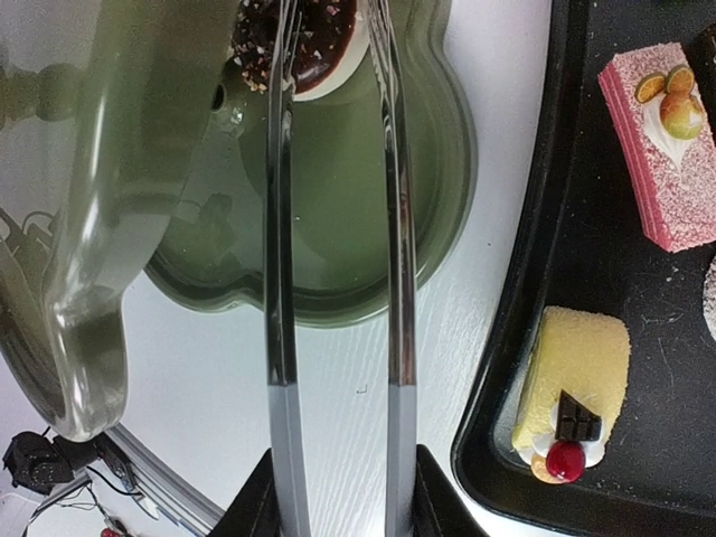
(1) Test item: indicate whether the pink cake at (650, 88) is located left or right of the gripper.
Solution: Right.
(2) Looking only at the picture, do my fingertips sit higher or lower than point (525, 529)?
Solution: Higher.
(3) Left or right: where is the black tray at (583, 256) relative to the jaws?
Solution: Right.
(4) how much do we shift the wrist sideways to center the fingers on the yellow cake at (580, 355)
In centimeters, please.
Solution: 8 cm right.
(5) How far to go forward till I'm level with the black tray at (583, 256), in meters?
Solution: Roughly 0.06 m.
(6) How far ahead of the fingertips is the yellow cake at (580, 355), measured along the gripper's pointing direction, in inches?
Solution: Roughly 1 in.
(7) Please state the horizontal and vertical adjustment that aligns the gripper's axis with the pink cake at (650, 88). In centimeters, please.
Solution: 9 cm right, 10 cm up.
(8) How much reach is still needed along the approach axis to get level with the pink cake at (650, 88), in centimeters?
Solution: Roughly 3 cm.
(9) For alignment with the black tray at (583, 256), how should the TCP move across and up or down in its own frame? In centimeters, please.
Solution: 10 cm right, 3 cm up.
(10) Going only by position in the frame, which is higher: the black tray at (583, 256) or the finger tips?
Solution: The black tray at (583, 256).
